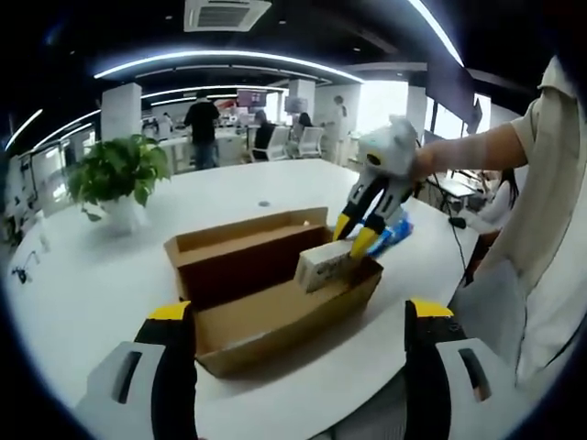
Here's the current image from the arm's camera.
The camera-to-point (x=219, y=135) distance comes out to 2.9 m.
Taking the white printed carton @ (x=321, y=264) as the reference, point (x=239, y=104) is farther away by 2.6 m.
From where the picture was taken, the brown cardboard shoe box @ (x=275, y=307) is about 0.3 m away.
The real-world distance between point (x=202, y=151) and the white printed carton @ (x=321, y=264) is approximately 2.8 m.
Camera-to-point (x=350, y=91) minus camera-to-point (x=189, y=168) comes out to 2.2 m.
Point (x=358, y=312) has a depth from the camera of 0.3 m.
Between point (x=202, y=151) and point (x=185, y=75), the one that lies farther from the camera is point (x=185, y=75).
